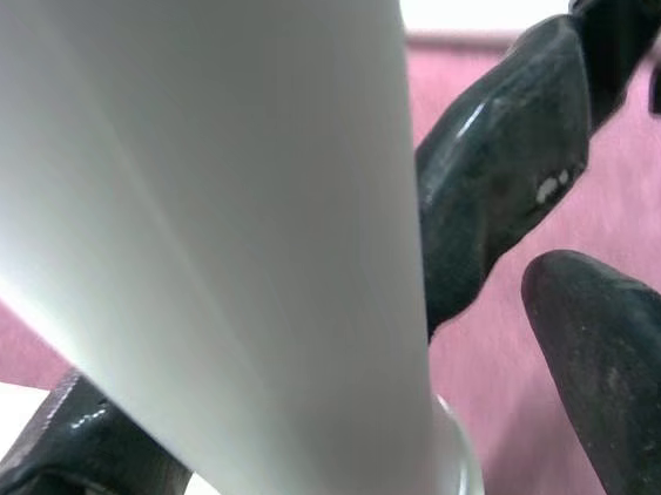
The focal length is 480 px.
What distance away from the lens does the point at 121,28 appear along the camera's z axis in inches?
1.94

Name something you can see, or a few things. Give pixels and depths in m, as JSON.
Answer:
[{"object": "leg", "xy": [199, 198], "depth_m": 0.056}]

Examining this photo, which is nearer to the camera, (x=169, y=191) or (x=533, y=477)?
(x=169, y=191)

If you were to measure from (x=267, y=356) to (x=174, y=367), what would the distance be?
13 millimetres

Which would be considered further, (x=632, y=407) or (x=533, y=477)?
(x=533, y=477)

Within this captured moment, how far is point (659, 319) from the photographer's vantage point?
0.216 feet

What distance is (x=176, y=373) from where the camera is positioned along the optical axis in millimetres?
66

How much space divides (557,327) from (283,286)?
0.05 metres

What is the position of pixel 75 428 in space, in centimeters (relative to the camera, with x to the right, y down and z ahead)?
(-3.4, 2.4, 6.4)

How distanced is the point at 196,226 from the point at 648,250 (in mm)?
276

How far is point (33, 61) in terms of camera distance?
50 mm

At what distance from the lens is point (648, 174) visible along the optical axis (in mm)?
294

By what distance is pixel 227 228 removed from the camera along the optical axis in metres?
0.06

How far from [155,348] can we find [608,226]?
0.922 ft

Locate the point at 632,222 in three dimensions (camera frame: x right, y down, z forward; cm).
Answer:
(17.6, -1.5, 27.1)

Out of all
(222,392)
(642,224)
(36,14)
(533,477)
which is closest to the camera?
(36,14)

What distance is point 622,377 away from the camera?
65mm

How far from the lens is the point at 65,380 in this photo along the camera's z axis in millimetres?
72
